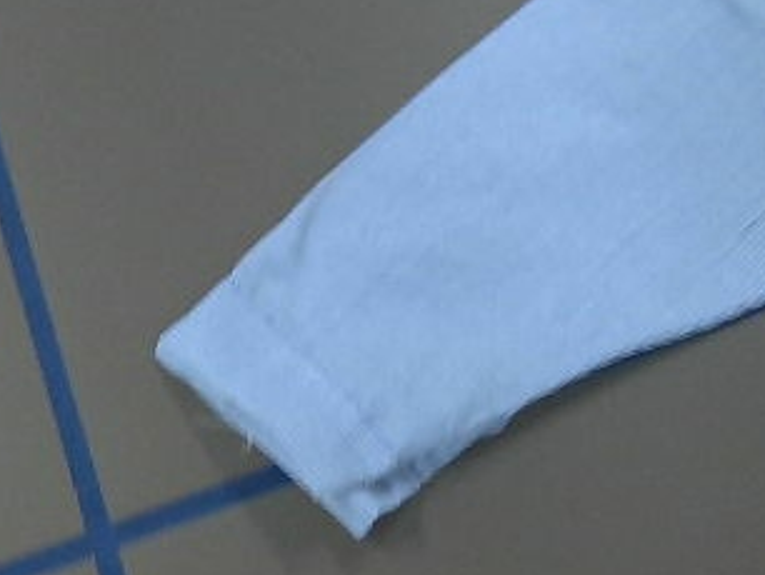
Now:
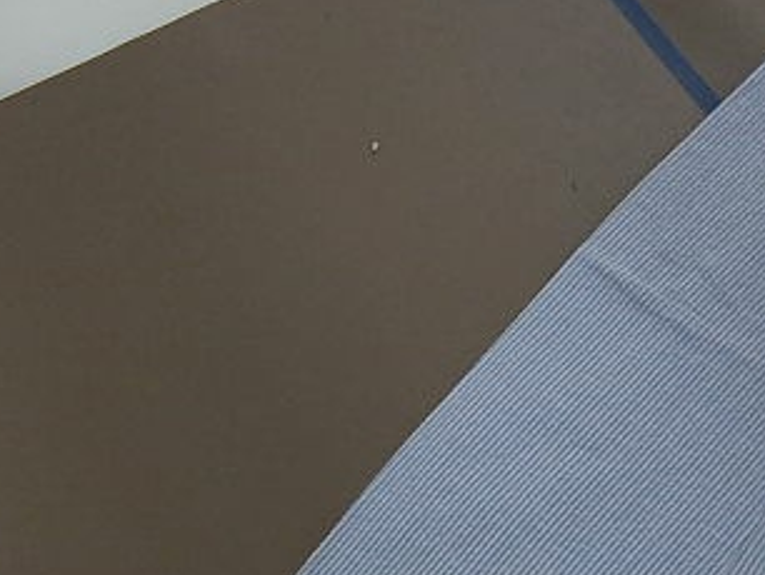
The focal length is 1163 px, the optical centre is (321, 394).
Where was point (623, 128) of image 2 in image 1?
out of view
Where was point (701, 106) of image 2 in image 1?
out of view
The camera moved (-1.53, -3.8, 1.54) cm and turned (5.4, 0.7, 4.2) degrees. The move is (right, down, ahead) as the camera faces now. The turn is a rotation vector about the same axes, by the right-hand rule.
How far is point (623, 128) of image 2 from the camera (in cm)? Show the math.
Same point in image 1: out of view, so can't triangulate
Depth by eye ≈ 56.2 cm
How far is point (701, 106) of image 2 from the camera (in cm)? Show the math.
Same point in image 1: out of view, so can't triangulate
Depth by eye ≈ 56.3 cm
